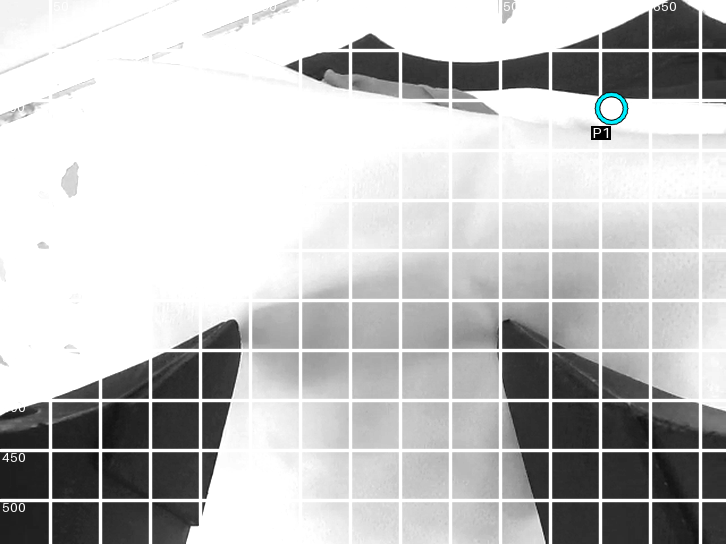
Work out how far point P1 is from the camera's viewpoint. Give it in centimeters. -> 17.0 centimeters.
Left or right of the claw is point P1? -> Right.
